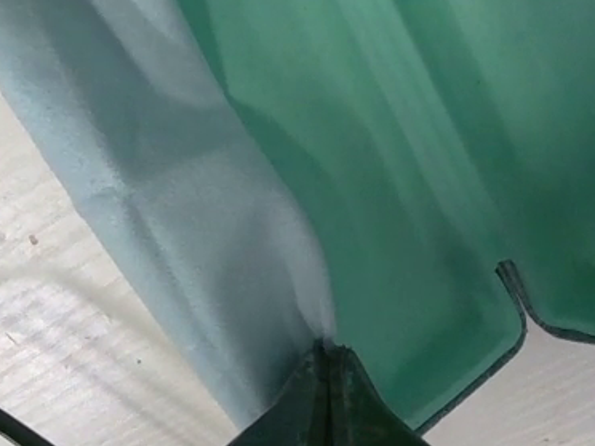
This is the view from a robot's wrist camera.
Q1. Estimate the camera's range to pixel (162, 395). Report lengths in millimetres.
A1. about 206 mm

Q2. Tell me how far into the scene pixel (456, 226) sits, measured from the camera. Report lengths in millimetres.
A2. about 164 mm

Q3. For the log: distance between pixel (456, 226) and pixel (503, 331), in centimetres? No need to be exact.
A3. about 3 cm

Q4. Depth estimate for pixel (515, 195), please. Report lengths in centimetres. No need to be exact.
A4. about 16 cm

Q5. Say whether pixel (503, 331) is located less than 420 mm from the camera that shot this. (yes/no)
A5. yes

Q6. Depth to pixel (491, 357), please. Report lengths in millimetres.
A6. about 172 mm

